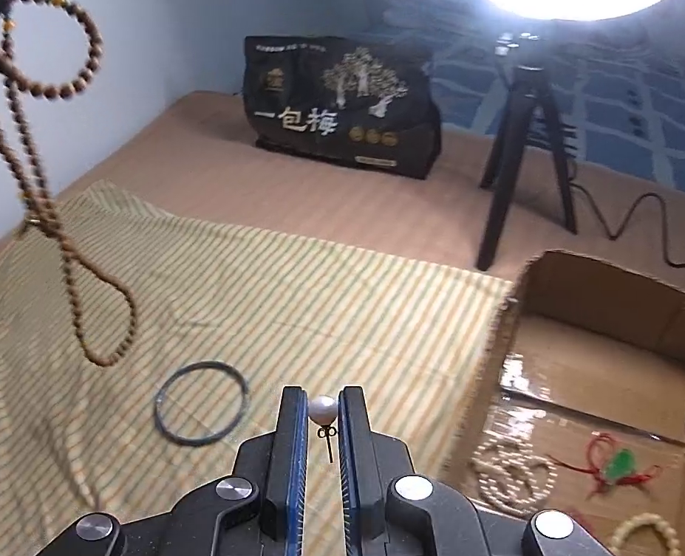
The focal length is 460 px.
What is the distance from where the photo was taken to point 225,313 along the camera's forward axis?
14.37 inches

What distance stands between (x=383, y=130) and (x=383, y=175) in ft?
0.181

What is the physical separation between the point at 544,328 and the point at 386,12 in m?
1.031

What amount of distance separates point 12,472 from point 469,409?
0.329 m

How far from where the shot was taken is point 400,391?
299 millimetres

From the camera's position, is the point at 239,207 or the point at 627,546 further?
the point at 239,207

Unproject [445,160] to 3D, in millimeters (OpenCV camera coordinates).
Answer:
(123, -139, 519)

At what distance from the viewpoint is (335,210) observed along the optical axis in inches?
17.99

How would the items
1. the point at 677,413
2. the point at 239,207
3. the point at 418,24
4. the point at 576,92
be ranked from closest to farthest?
the point at 677,413
the point at 239,207
the point at 576,92
the point at 418,24

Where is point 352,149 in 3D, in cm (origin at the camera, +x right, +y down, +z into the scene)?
(1.2, -14.4, 49.8)

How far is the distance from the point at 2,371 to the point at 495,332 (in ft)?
1.332

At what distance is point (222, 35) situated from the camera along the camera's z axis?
28.06 inches

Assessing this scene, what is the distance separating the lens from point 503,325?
271 millimetres

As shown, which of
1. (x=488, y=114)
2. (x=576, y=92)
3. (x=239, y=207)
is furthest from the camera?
(x=576, y=92)

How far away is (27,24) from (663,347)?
0.757 meters

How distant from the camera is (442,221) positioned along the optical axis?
1.429 feet

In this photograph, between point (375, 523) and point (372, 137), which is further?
point (372, 137)

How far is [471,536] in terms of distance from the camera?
0.203 feet

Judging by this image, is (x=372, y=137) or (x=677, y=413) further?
(x=372, y=137)

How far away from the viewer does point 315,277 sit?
38.3 centimetres

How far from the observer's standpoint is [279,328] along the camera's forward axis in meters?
0.348

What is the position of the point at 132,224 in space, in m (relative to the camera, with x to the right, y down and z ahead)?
(-0.230, -0.059, 0.460)

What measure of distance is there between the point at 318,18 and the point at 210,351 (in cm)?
88.0
